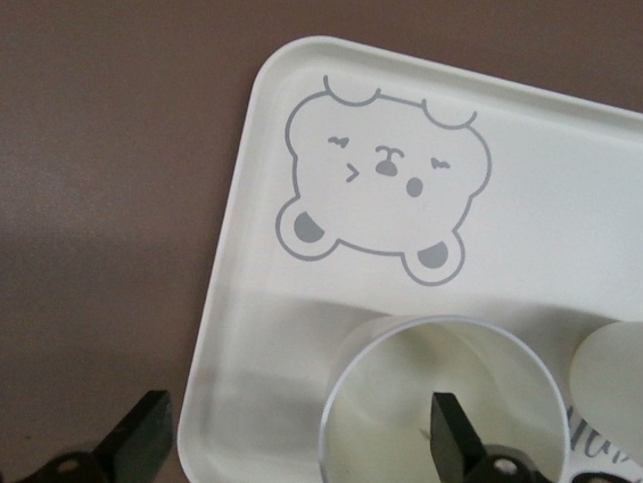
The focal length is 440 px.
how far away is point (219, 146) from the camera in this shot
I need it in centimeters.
Roughly 22 centimeters from the viewpoint.

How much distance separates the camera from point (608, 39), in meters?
Depth: 0.23 meters.

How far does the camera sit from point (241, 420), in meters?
It's roughly 0.21 meters from the lens.

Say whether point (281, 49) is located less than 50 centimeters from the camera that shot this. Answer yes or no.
yes

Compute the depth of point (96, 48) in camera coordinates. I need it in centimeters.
Estimated at 22 centimeters.

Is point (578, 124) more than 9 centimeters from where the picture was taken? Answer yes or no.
yes

